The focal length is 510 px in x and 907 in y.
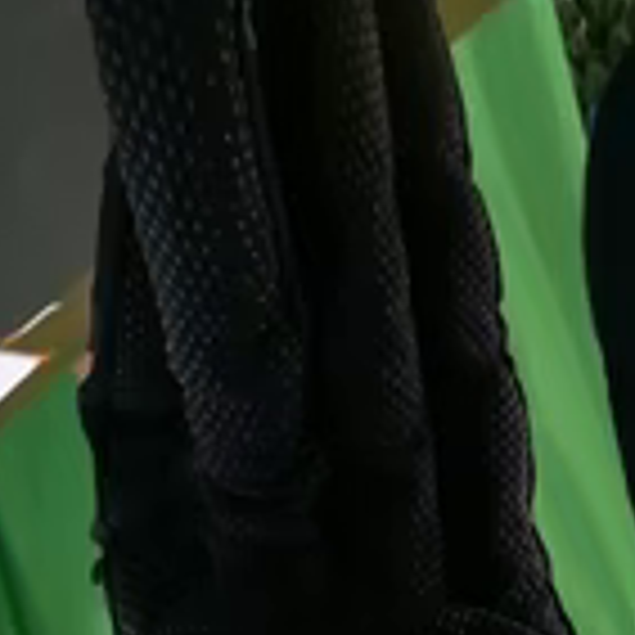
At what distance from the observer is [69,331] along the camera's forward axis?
1.266 ft

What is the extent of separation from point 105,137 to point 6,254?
6.7cm

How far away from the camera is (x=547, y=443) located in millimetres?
1289

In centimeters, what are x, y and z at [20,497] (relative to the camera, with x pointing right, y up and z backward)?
(-72.8, -24.9, -127.3)

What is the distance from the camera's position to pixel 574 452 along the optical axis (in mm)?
1274

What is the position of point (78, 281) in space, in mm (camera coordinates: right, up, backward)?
(-151, 13, -329)

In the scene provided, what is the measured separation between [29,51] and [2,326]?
0.17 meters

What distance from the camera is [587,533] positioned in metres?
1.28

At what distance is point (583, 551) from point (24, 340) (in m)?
1.34

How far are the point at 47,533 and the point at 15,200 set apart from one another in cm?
122.4

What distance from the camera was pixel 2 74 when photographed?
0.17 m

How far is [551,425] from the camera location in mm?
1283

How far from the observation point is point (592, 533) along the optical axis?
50.42 inches

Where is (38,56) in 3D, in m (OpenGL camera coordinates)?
(-0.094, 0.050, -0.177)

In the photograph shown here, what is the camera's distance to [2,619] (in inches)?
49.10

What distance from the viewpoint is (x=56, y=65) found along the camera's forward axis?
0.605 ft
